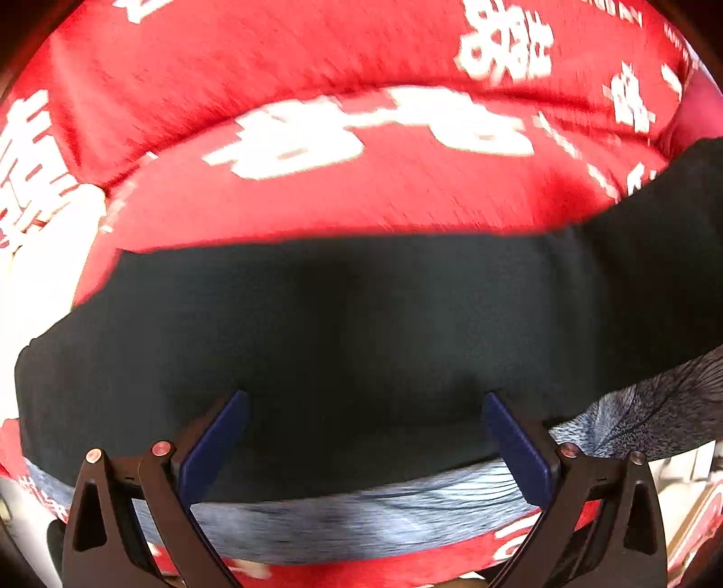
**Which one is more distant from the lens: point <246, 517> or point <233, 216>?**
point <233, 216>

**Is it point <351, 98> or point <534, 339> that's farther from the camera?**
point <351, 98>

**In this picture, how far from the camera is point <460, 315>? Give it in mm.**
130 mm

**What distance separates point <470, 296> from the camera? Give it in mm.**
133 mm

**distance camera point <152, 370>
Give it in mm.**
118 mm

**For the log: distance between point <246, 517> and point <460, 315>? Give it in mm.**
149 mm

